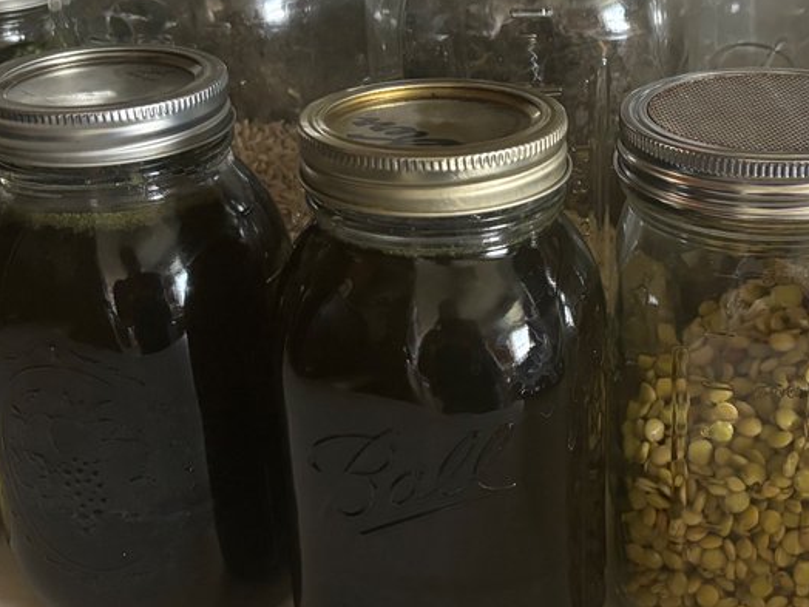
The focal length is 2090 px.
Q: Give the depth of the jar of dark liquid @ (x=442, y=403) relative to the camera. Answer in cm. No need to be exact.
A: ~59 cm
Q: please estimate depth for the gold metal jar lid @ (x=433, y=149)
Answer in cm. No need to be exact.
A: ~57 cm
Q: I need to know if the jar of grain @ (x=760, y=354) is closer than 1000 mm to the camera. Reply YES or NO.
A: YES
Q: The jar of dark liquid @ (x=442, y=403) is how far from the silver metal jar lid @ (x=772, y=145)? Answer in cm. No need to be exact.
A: ~12 cm
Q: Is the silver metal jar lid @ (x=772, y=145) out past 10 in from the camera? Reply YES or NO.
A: YES
